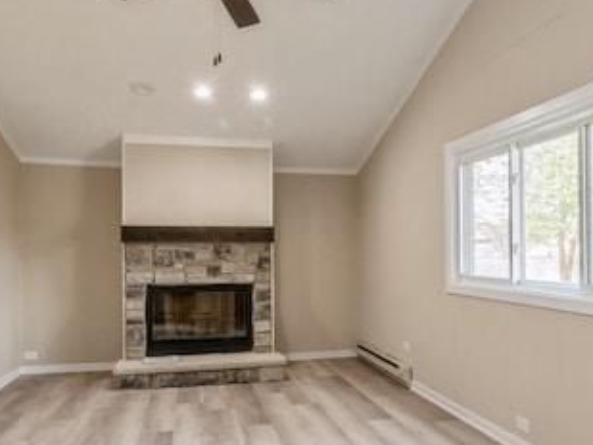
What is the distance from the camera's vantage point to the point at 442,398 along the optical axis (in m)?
3.96

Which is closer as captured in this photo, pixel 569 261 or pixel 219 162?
pixel 569 261

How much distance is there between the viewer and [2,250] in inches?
200

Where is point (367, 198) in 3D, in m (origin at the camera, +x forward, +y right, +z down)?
(5.99, 0.85, -0.25)

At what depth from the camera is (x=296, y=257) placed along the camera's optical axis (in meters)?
6.19

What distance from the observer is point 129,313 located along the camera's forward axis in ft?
17.0

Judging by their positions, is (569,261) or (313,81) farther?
(313,81)

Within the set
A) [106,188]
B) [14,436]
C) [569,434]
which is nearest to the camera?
[569,434]

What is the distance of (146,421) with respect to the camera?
3.80 m

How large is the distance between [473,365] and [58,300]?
441 centimetres

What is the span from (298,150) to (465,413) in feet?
11.2

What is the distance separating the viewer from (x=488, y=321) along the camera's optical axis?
3.44 m

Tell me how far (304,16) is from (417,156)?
1.57 metres

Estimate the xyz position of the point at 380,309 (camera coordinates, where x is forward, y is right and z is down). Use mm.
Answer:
(5439, 938, 981)

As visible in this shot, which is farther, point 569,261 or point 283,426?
point 283,426

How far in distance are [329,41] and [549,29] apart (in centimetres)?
176

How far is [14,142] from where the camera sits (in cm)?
539

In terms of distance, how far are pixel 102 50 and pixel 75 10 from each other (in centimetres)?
42

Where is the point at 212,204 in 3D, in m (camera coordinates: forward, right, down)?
(5.49, -0.90, -0.17)

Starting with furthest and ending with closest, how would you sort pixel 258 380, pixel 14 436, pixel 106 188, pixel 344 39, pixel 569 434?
pixel 106 188 > pixel 258 380 > pixel 344 39 > pixel 14 436 > pixel 569 434

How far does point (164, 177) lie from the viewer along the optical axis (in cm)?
543

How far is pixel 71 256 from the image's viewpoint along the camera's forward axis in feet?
18.6

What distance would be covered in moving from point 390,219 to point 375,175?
2.30 feet
